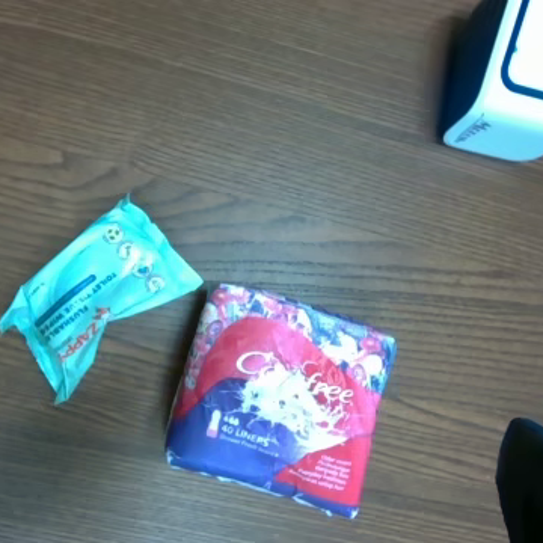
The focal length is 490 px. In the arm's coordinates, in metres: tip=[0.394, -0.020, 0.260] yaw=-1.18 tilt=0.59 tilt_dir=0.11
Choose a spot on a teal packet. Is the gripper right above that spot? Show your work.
Teal packet: pixel (118, 272)
Going straight down, the gripper lands at: (163, 355)
Offset right in the picture ≈ -0.032 m
Offset up in the picture ≈ 0.056 m
Picture right, in the arm's axes = (cos(yaw), sin(yaw)) = (cos(-1.18), sin(-1.18)) = (0.381, -0.925)
Picture up, in the arm's axes = (-sin(yaw), cos(yaw)) = (0.925, 0.381)
Move = offset right × picture right + offset up × picture up = -0.032 × (0.381, -0.925) + 0.056 × (0.925, 0.381) = (0.040, 0.051) m
Goal = tip + move = (0.394, -0.020) + (0.040, 0.051) = (0.434, 0.031) m
Length of the move = √(0.040² + 0.051²) = 0.065 m
Lined up (within 0.02 m)? 0.065 ≥ 0.02, so no
